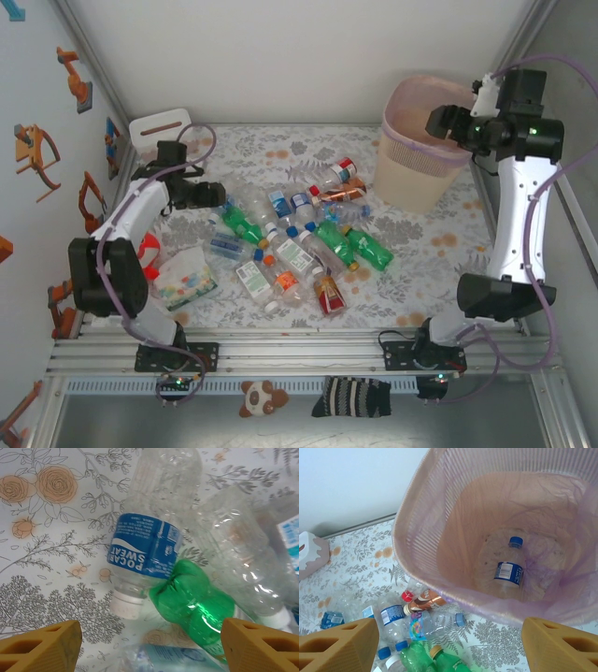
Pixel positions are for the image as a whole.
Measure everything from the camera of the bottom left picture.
What's the range from the camera to the green bottle at (196, 606) (cm)? Round it.
17 cm
Gripper aimed at the green bottle at (196, 606), within 2.7 cm? (Y/N)
N
